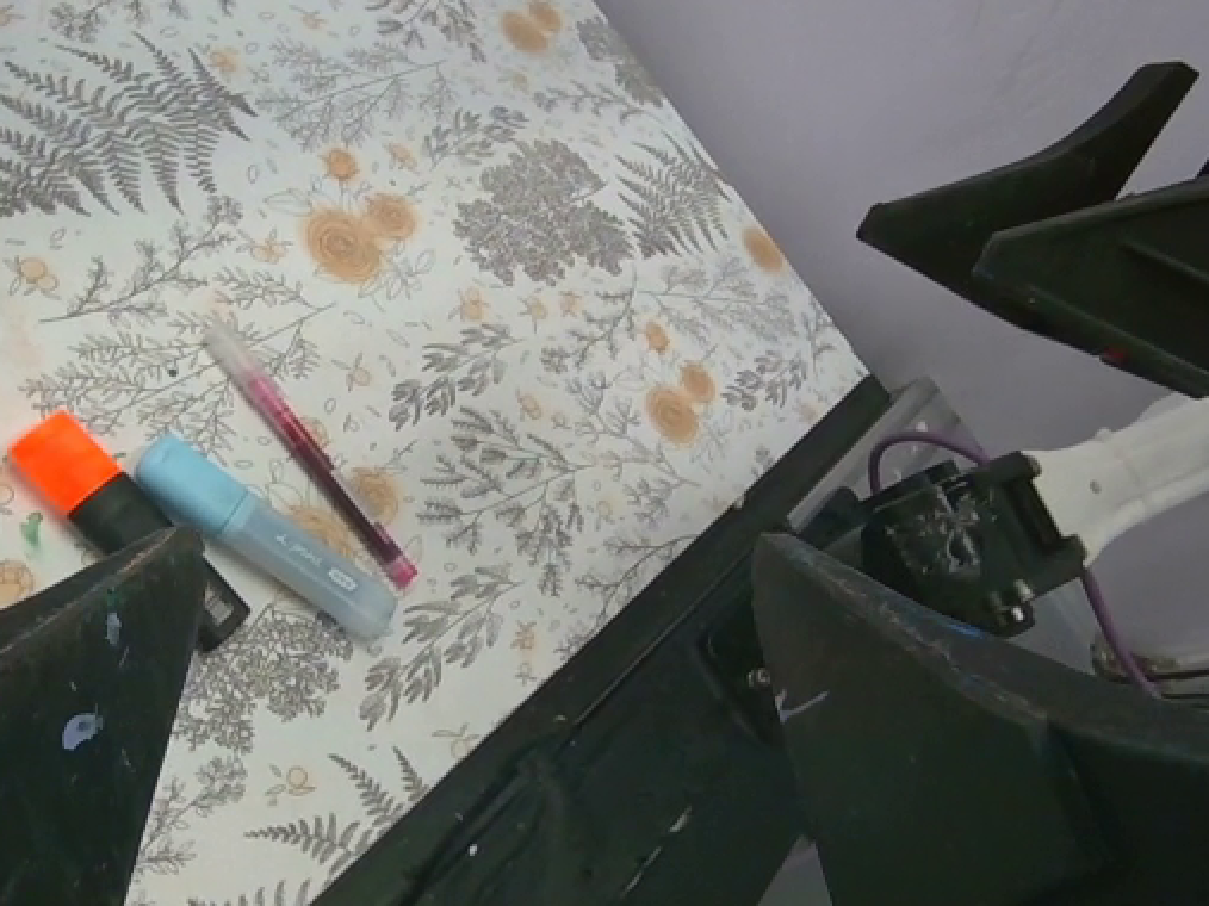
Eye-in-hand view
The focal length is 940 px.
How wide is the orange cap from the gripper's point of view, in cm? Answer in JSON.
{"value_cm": 2.7}
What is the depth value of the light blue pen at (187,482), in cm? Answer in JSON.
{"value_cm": 36.0}
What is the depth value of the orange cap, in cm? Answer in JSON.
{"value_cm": 34.1}
